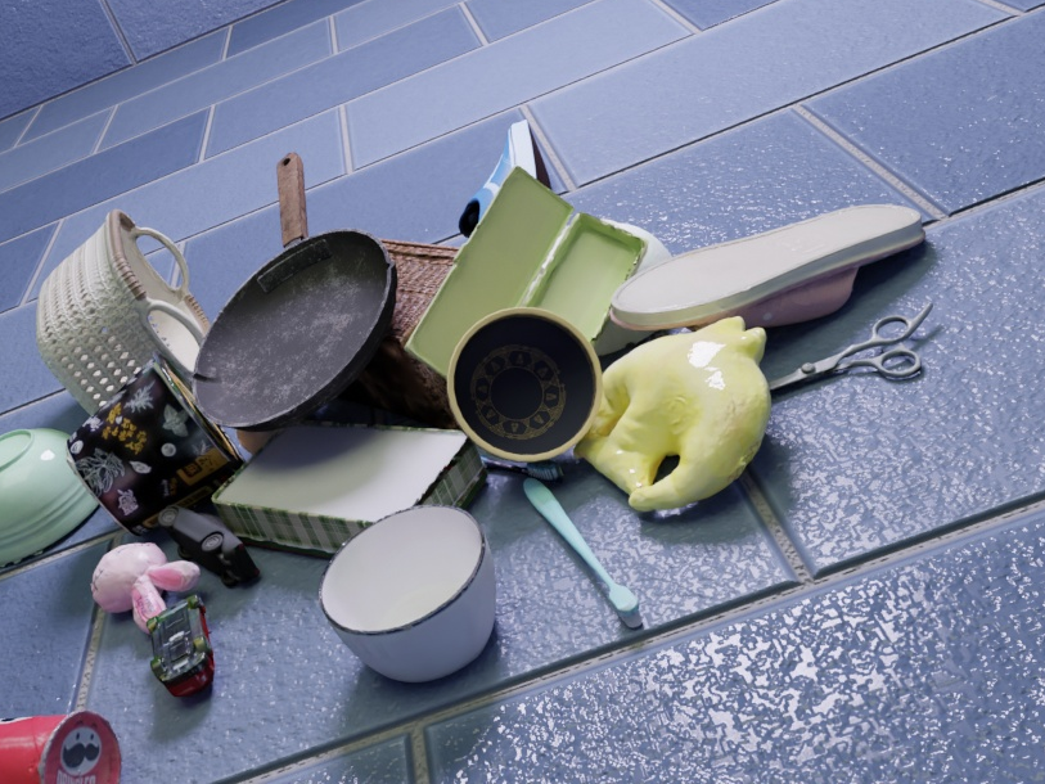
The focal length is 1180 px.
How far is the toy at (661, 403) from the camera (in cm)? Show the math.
Edge pixels: (576, 445), (761, 445)
Actual size ≈ 13.0 cm
Apparent size = 761 - 576 = 185 px
Distance from the camera = focal length × actual size / apparent size = 1180 × 13.0 / 185 = 82.9 cm
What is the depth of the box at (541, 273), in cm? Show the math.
Edge pixels: (552, 191), (444, 377)
Actual size ≈ 17.3 cm
Apparent size = √((552 - 444)² + (377 - 191)²) = 215 px
Distance from the camera = focal length × actual size / apparent size = 1180 × 17.3 / 215 = 94.9 cm
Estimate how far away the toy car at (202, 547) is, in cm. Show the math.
Edge pixels: (169, 507), (247, 583)
Actual size ≈ 8.7 cm
Apparent size = √((247 - 169)² + (583 - 507)²) = 109 px
Distance from the camera = focal length × actual size / apparent size = 1180 × 8.7 / 109 = 94.2 cm
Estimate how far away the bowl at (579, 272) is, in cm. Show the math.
Edge pixels: (659, 240), (598, 354)
Actual size ≈ 11.4 cm
Apparent size = √((659 - 598)² + (354 - 240)²) = 129 px
Distance from the camera = focal length × actual size / apparent size = 1180 × 11.4 / 129 = 104.3 cm
